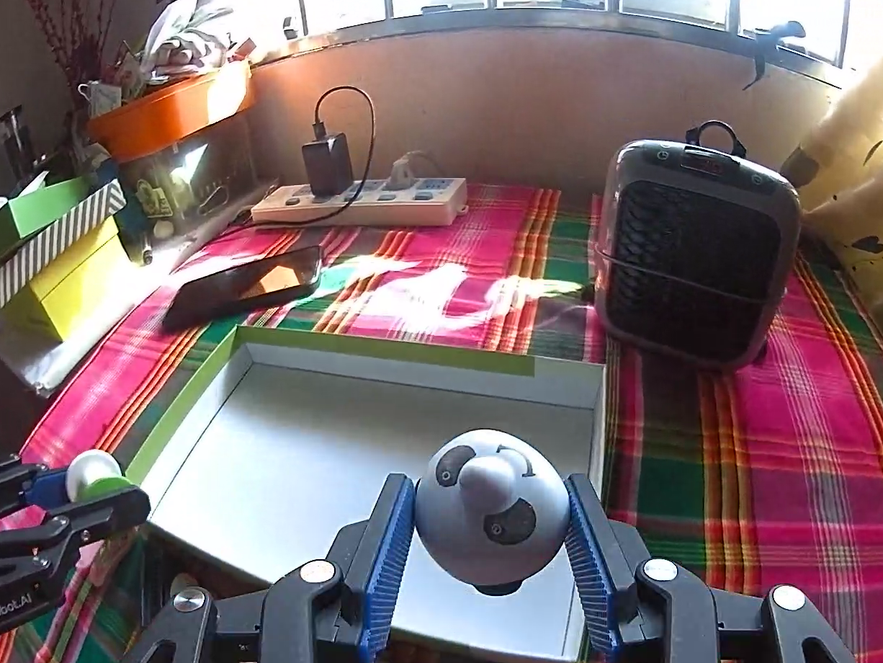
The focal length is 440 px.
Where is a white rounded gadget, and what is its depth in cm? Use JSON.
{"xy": [492, 504], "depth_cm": 10.2}
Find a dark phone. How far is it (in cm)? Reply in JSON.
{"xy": [288, 276], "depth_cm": 35.2}
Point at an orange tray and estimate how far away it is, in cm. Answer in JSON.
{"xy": [144, 127], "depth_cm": 37.0}
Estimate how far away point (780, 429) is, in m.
0.227
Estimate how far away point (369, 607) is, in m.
0.070
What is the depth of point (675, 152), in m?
0.197
